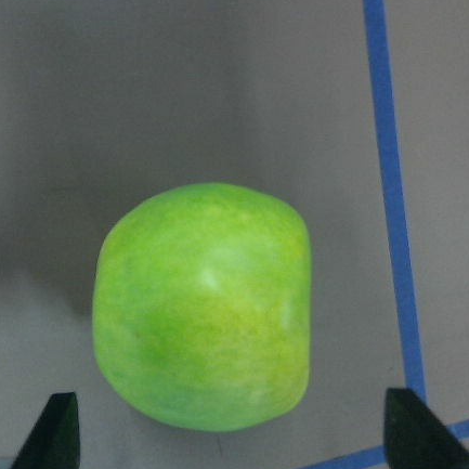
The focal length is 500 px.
gap between jaw tips and the apple? Tell me briefly. Distance from the fingertips to the apple: 0.042 m.
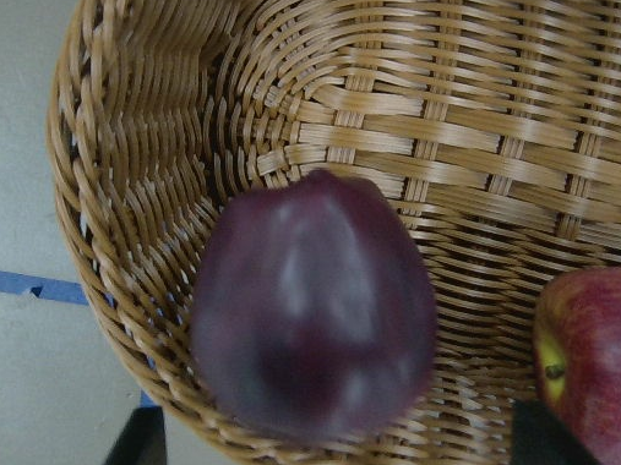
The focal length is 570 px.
gap between jaw tips and the apple near (312, 321)? Tell me briefly. Distance from the fingertips to the apple near (312, 321): 0.028 m.
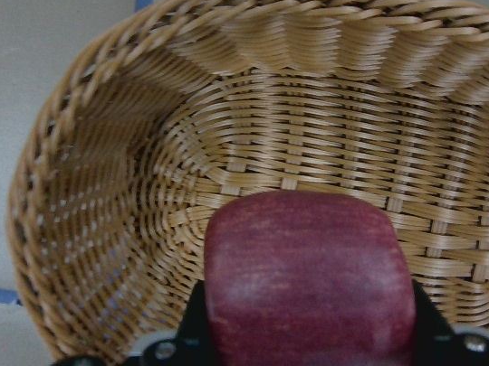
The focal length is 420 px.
gap between jaw tips and the apple? Tell me briefly. Distance from the fingertips to the apple: 0.021 m.
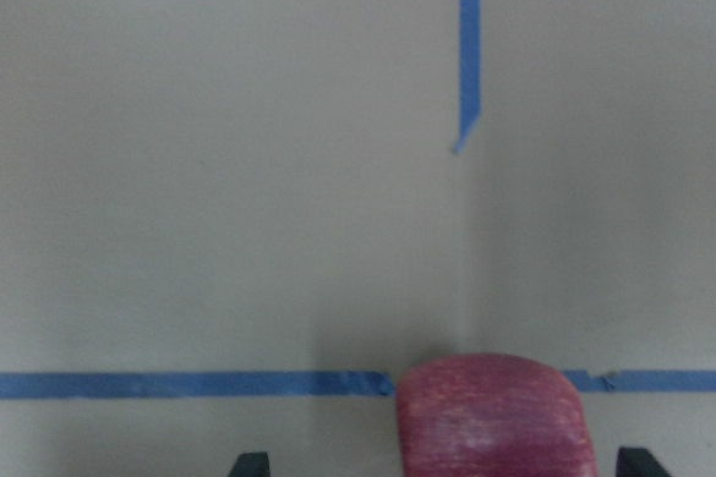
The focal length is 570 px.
gap between jaw tips and the apple? Tell me briefly. Distance from the fingertips to the apple: 0.031 m.
